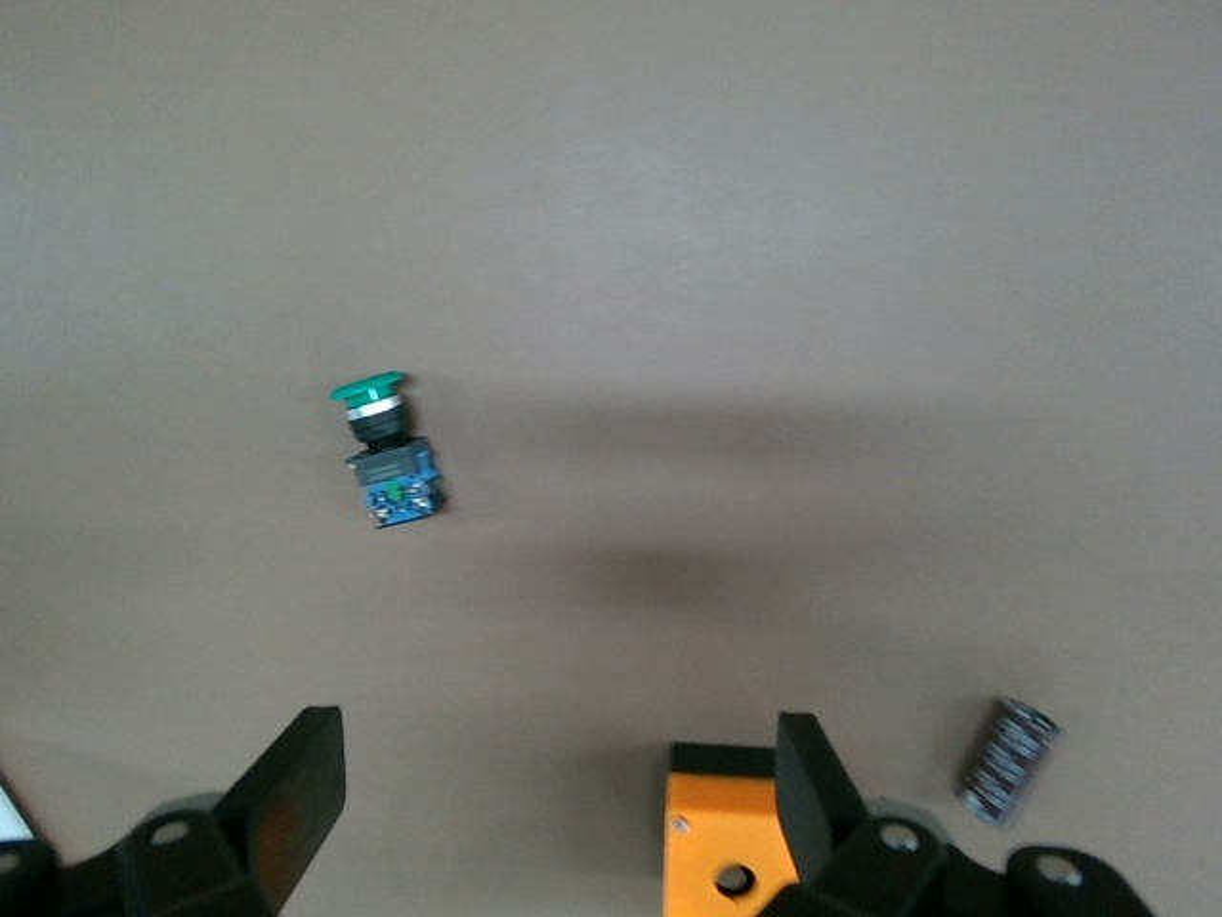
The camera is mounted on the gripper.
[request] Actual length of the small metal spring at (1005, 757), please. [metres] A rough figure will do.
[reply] 0.07 metres
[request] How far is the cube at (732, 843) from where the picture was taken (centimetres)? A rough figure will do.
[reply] 37 centimetres
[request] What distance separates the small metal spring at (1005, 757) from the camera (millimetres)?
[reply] 392 millimetres
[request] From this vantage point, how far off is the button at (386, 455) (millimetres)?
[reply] 383 millimetres
